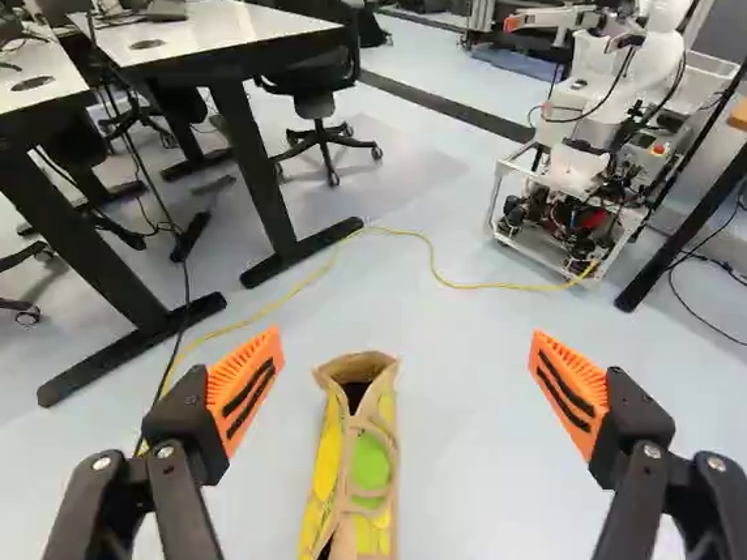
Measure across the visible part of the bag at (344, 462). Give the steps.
Physical span: about 20.8 cm
Edges: (315, 462), (397, 463)
Span in the image = sqrt((397 - 315)^2 + (463 - 462)^2) = 82 px
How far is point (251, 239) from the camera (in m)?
1.451
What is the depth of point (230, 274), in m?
1.300
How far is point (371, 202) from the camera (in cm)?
164.0
